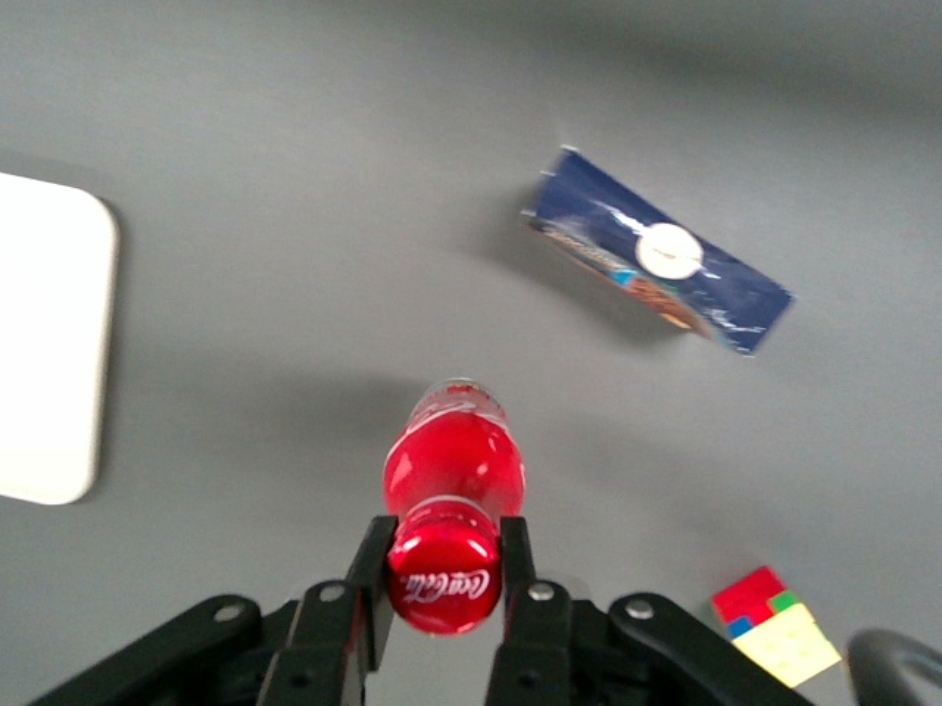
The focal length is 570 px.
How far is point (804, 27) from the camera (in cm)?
40.2
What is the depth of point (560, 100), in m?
0.417
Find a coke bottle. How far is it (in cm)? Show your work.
Location: (452, 477)
Edge pixels: (387, 506), (520, 506)
Size in the image = 520 - 387 = 133 px
Actual size ≈ 4.3 cm
Distance = focal length · actual size / size in the image = 570 · 4.3 / 133 = 18.4 cm
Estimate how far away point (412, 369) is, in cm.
45.3
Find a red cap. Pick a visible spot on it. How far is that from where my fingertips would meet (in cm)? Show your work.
Where the fingertips would meet: at (442, 548), depth ≈ 15.5 cm
Red cap: at (443, 584), depth ≈ 13.4 cm
Ahead = object depth - fingertip depth = 13.4 - 15.5 = -2.1 cm
Right of the fingertips ≈ 0.2 cm
Down from the fingertips ≈ 0.2 cm
Total distance = √(ahead² + right² + down²) = √((-2.1)² + 0.2² + 0.2²) = 2.1 cm
